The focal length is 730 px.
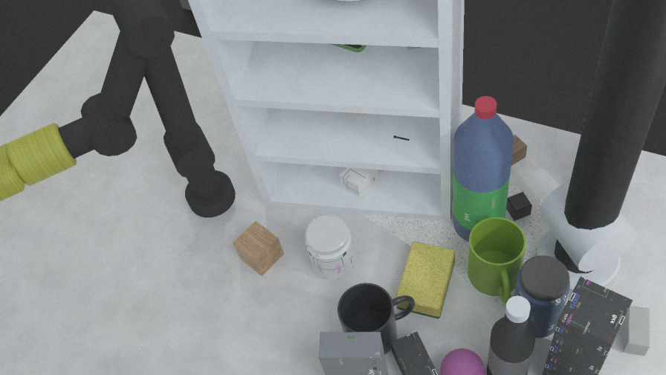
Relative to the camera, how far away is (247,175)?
4.581 ft

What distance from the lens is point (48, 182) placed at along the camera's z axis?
1.451 m

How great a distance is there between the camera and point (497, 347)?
98.9 cm

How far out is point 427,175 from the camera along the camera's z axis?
1.322 m

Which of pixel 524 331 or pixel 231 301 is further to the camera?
pixel 231 301

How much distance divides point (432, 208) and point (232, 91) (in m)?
0.417

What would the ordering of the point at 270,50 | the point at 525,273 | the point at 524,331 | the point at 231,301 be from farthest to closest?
the point at 231,301, the point at 270,50, the point at 525,273, the point at 524,331

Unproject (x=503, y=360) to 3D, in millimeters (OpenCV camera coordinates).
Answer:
(236, 239, 1004)

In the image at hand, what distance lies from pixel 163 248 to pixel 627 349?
2.622 feet

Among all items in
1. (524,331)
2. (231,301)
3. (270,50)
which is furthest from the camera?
(231,301)

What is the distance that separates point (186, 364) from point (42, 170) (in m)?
0.384

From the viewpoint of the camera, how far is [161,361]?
119.6 cm

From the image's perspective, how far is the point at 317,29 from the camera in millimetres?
967

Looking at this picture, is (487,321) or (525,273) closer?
(525,273)

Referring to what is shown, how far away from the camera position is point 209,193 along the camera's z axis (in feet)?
4.324

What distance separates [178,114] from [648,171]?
820 mm

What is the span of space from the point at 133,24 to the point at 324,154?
377 mm

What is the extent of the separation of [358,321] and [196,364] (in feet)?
0.899

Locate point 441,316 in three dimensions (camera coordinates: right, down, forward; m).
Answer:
(0.176, 0.209, 1.178)

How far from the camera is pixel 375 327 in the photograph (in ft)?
3.865

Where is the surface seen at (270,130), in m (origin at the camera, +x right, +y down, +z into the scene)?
(-0.108, -0.098, 1.247)

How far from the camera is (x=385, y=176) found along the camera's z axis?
1.332m

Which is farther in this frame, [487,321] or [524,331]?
[487,321]
